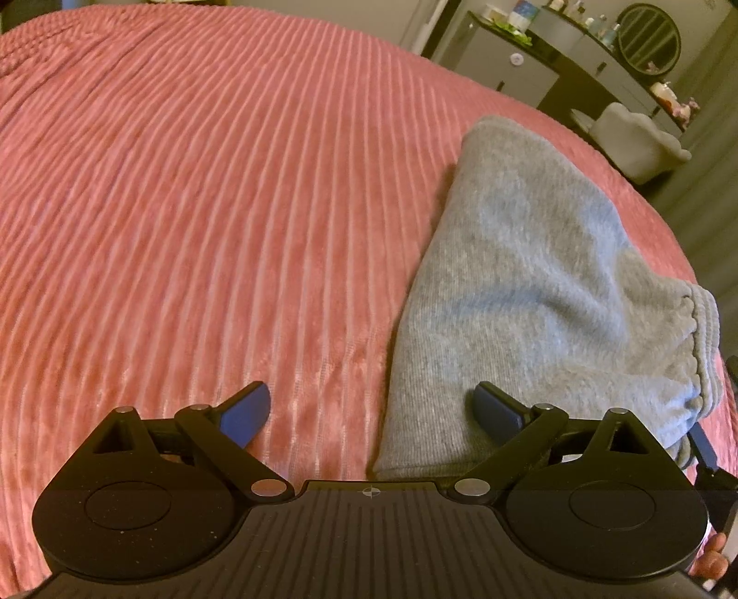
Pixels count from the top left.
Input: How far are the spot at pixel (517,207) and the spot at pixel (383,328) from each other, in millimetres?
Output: 104 mm
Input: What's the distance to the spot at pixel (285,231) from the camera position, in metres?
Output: 0.190 m
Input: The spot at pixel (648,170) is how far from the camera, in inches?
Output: 42.1 in
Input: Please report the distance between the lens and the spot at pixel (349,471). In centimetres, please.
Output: 14.4 cm
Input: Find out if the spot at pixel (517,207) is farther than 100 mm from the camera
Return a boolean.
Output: true
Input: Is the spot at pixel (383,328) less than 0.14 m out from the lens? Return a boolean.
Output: false
